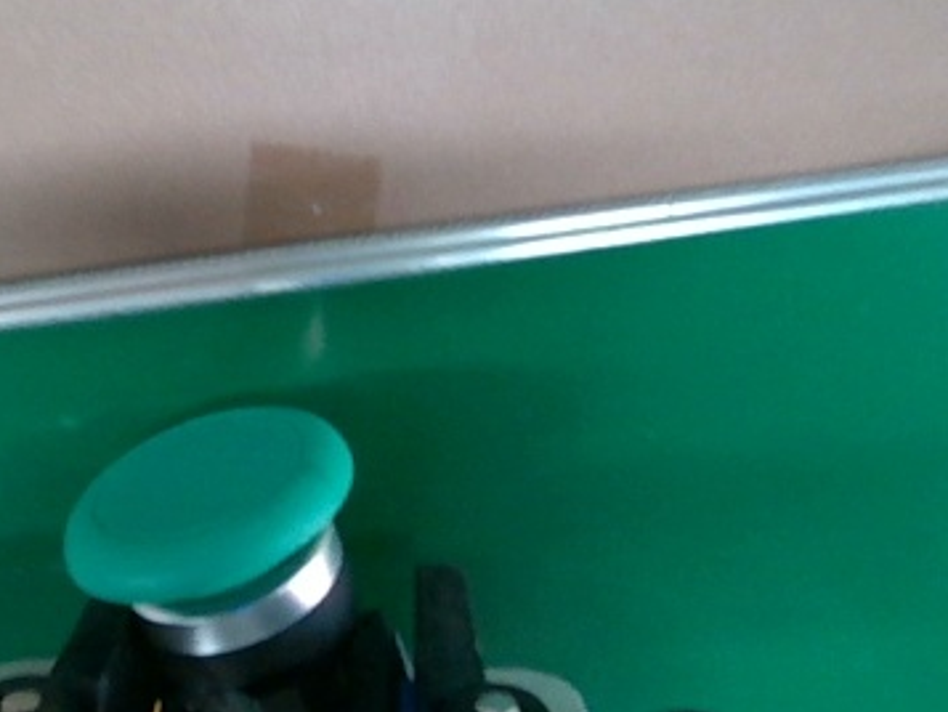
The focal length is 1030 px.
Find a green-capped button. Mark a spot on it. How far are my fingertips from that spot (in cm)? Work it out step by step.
Where the fingertips would meet: pixel (292, 625), depth: about 16.4 cm
Green-capped button: pixel (227, 492), depth: about 13.7 cm
Forward = object depth - fingertip depth = 13.7 - 16.4 = -2.7 cm
Right of the fingertips: about -0.7 cm
Down from the fingertips: about -2.8 cm
Total distance = sqrt(forward^2 + right^2 + down^2) = sqrt((-2.7)^2 + (-0.7)^2 + (-2.8)^2) = 4.0 cm
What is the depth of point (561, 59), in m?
0.224
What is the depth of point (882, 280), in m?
0.166
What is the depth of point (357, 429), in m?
0.170
